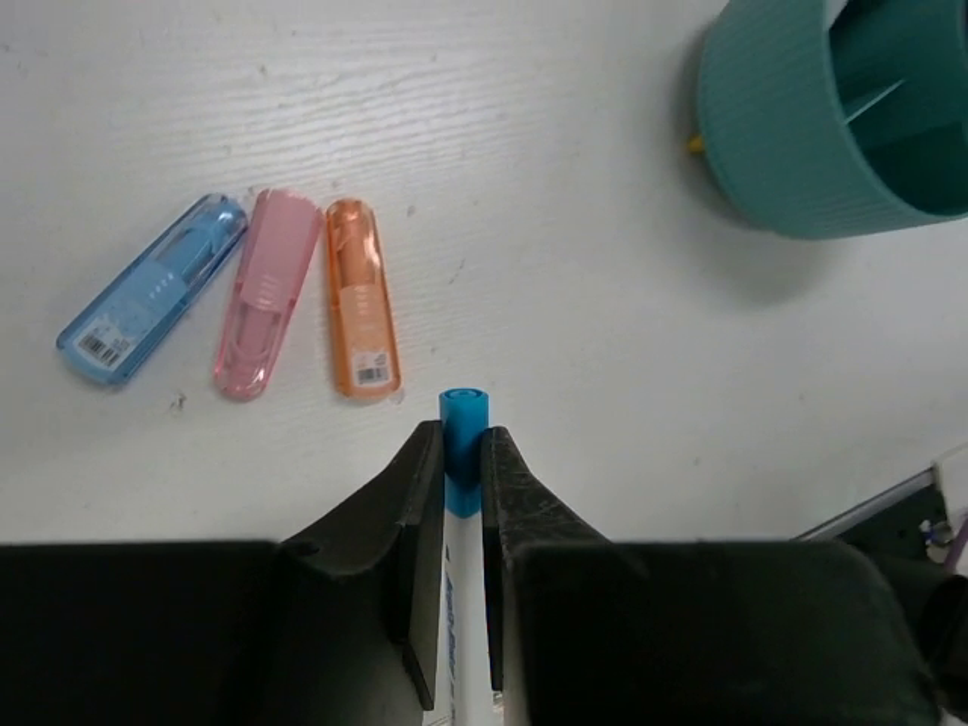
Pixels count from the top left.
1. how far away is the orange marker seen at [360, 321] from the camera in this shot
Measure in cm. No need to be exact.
Estimated at 25 centimeters.
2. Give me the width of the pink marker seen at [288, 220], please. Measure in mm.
The pink marker seen at [288, 220]: about 24 millimeters.
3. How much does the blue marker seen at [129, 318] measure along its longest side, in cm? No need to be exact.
My estimate is 8 centimeters.
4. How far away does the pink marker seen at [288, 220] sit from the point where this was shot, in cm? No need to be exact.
It's 24 centimeters away.
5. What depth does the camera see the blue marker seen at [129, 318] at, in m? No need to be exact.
Its depth is about 0.22 meters.
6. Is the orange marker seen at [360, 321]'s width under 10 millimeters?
no
